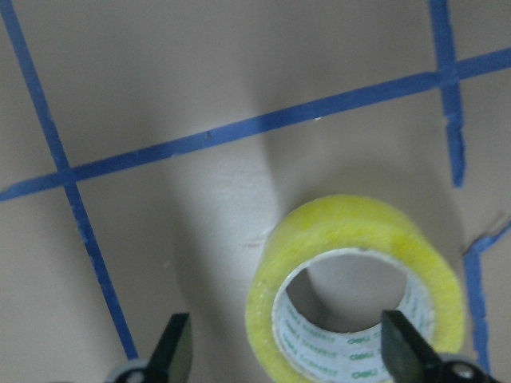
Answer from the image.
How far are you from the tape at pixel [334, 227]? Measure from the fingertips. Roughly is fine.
around 2 inches
